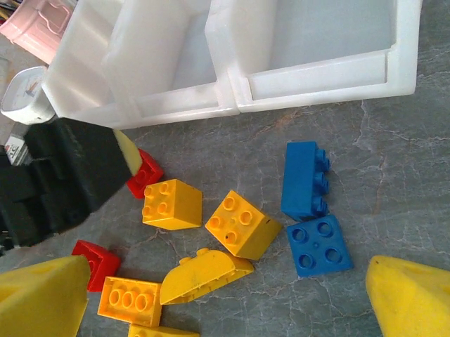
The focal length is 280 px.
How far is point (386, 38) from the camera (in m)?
0.211
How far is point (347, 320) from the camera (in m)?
0.162
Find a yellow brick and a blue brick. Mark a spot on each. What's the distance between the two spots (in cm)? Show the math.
Yellow brick: pixel (172, 203), depth ≈ 21.1 cm
Blue brick: pixel (316, 240), depth ≈ 16.8 cm
Offset in the image plane ≈ 9.8 cm
Depth offset = 21.1 - 16.8 = 4.3 cm
Distance = √(offset in the image plane² + depth offset²) = √(9.8² + 4.3²) = 10.7 cm
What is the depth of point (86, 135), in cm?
16.8
